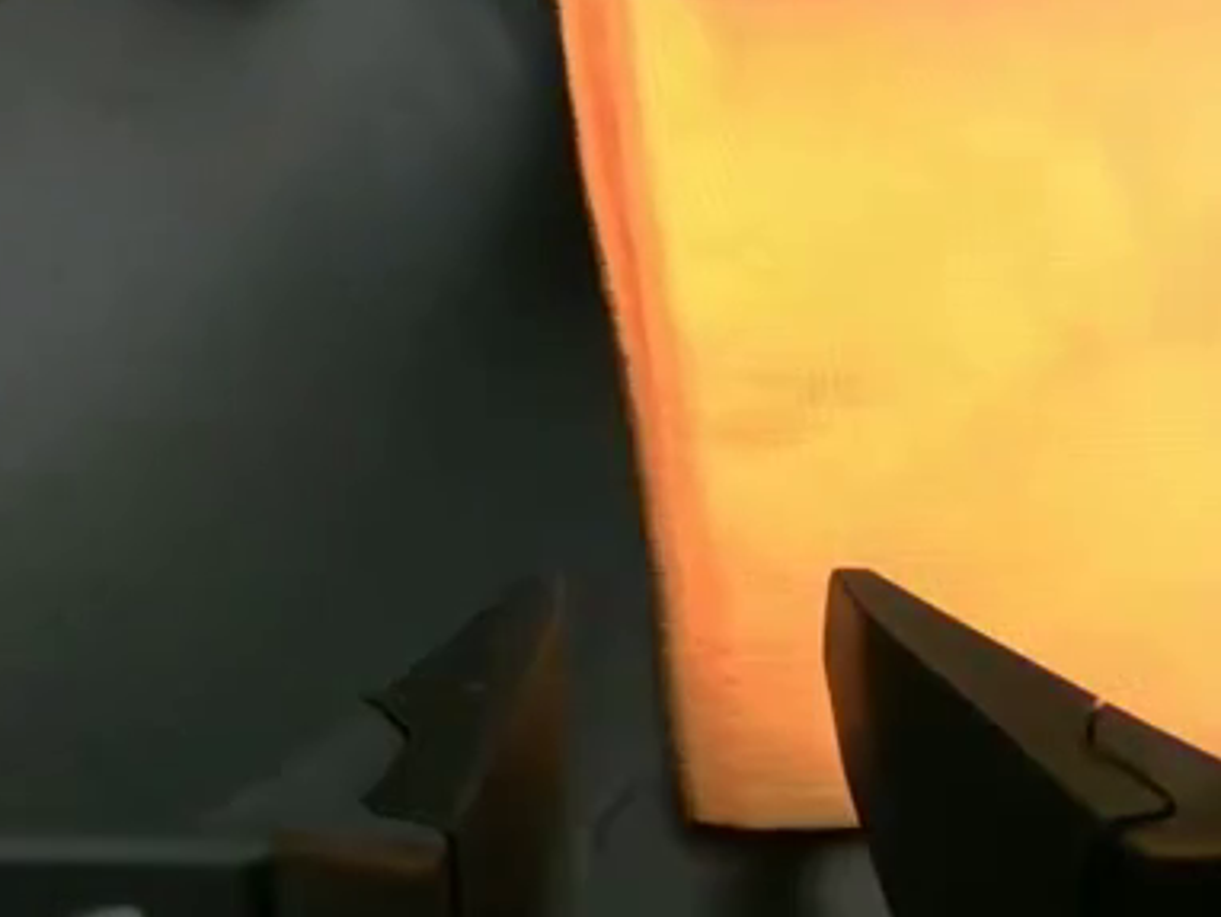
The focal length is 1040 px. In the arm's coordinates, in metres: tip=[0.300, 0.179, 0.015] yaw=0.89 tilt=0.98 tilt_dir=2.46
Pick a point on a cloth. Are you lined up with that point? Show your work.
Cloth: at (1094, 154)
Spot straight below the gripper: (678, 699)
Gap right in the picture ≈ 0.075 m
Gap up in the picture ≈ 0.096 m
Picture right, in the arm's axes = (cos(yaw), sin(yaw)) = (cos(0.89), sin(0.89)) = (0.629, 0.777)
Picture up, in the arm's axes = (-sin(yaw), cos(yaw)) = (-0.777, 0.629)
Move = gap right × picture right + gap up × picture up = 0.075 × (0.629, 0.777) + 0.096 × (-0.777, 0.629) = (-0.027, 0.119) m
New position = tip + move = (0.300, 0.179) + (-0.027, 0.119) = (0.273, 0.298) m
Distance to move = √((-0.027)² + 0.119²) = 0.122 m
Lined up (within 0.02 m)? 0.122 ≥ 0.02, so no
